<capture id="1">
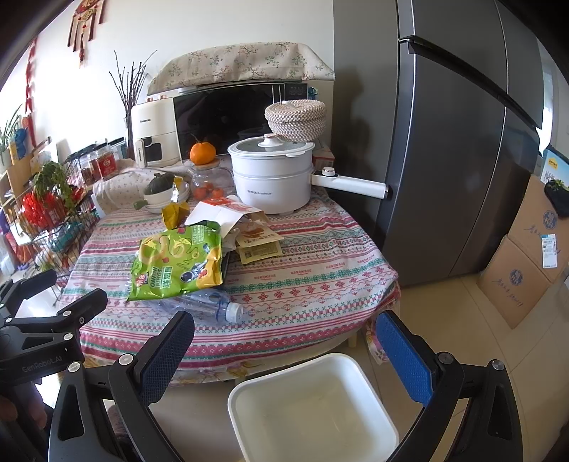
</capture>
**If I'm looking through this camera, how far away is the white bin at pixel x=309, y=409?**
0.388 metres

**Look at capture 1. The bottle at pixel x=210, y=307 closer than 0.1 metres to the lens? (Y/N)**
N

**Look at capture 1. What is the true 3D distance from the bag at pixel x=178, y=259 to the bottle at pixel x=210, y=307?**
0.104 metres

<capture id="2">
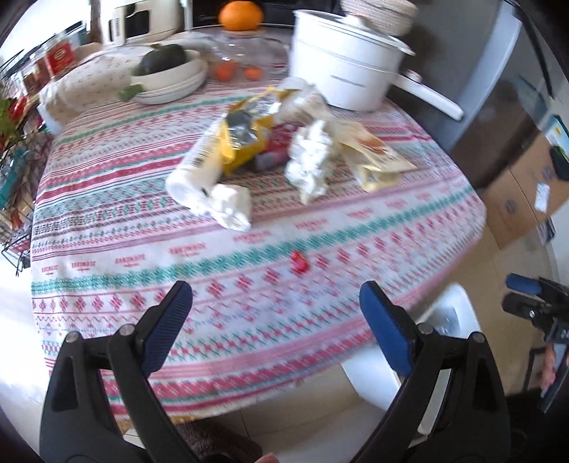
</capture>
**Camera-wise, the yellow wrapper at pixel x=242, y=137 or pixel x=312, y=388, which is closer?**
The yellow wrapper at pixel x=242, y=137

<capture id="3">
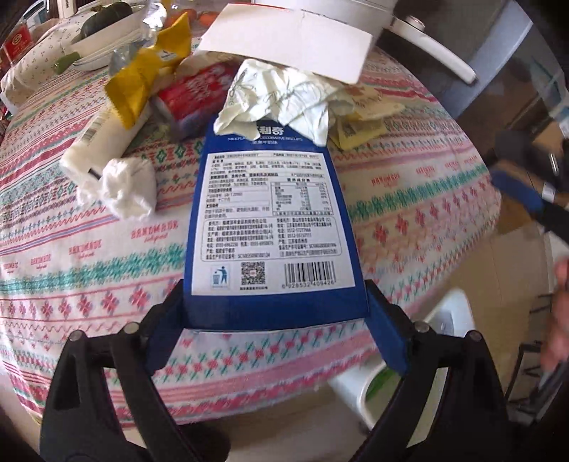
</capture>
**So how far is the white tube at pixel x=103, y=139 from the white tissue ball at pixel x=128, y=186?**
0.050 metres

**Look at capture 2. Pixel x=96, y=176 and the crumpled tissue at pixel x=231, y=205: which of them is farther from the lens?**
Pixel x=96, y=176

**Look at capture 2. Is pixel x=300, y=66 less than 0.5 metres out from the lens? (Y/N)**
Y

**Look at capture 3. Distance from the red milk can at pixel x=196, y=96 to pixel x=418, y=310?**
0.277 metres

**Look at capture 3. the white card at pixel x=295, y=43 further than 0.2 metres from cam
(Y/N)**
N

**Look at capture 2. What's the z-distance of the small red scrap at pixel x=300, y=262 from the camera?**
0.231 metres

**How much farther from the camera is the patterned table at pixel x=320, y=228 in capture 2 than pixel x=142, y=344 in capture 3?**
0.192 metres

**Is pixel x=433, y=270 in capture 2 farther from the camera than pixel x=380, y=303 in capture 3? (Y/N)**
Y

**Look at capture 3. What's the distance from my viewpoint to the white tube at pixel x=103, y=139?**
0.122 metres

